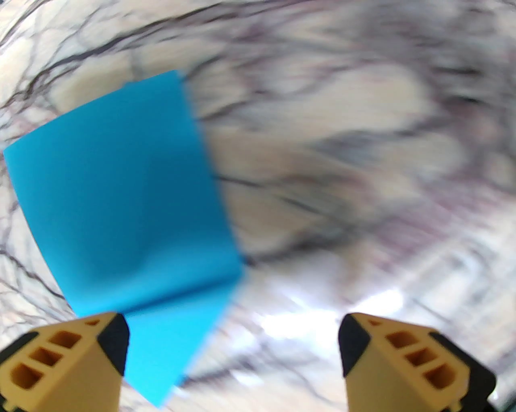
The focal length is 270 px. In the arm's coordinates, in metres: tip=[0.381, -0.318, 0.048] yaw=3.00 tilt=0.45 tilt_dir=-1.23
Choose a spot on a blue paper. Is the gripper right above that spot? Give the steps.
Blue paper: at (115, 188)
Where the gripper would land: (234, 288)
Error right in the image ≈ -0.049 m
Error up in the image ≈ 0.048 m
Image right, in the arm's axes = (cos(yaw), sin(yaw)) = (cos(3.00), sin(3.00)) = (-0.990, 0.141)
Image up, in the arm's axes = (-sin(yaw), cos(yaw)) = (-0.141, -0.990)
Move = error right * image right + error up * image up = -0.049 * (-0.990, 0.141) + 0.048 * (-0.141, -0.990) = (0.042, -0.054) m
New position = tip + move = (0.381, -0.318) + (0.042, -0.054) = (0.423, -0.372) m
Length of the move = sqrt(0.042^2 + (-0.054)^2) = 0.068 m
Lined up (within 0.02 m)? 0.068 >= 0.02, so no
